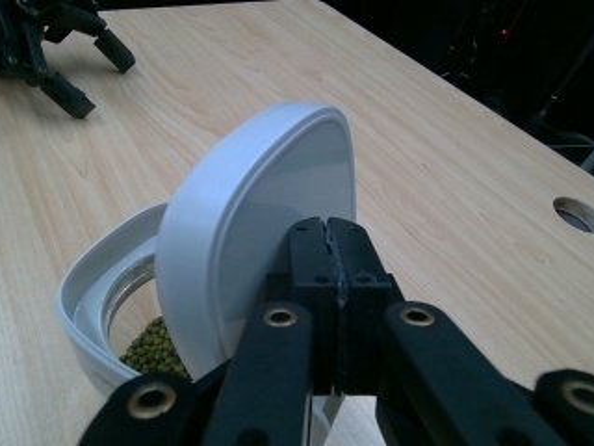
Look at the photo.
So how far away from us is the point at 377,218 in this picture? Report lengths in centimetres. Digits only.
35.7
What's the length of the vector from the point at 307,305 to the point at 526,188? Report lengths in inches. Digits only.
17.2
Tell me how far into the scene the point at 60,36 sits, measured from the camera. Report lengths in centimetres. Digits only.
40.0
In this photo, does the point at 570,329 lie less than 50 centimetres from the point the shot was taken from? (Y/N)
Y
